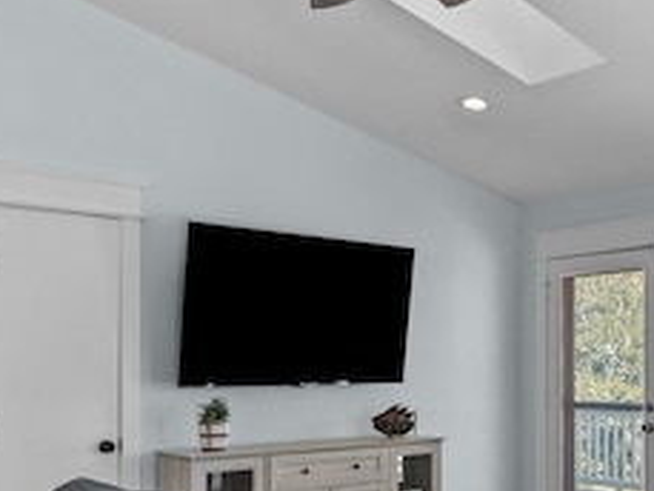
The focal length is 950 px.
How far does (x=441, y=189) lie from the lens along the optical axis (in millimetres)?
6052

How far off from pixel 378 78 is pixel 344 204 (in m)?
0.89

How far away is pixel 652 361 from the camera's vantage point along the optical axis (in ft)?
17.7

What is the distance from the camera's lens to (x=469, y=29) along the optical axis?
4.52 metres

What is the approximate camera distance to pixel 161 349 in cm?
498

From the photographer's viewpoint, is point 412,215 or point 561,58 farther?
point 412,215

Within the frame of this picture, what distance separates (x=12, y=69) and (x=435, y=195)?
251cm

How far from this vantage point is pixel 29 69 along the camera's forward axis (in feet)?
15.4

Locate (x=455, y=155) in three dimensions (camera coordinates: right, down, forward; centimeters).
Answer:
(80, -54, 581)

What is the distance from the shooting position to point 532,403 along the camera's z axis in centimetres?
617

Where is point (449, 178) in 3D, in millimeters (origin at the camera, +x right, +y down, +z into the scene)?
(801, -420, 6099)

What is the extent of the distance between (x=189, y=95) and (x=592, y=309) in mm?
2735

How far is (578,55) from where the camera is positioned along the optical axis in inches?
176

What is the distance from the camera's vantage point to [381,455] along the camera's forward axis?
17.2 feet

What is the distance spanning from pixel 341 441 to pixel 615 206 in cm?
220

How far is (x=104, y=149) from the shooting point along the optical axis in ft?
15.9

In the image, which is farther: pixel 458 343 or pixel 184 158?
pixel 458 343

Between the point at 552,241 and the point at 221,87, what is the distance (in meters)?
2.31

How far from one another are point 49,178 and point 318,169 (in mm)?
1513

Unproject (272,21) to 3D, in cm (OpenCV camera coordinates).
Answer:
(-22, -102, 466)
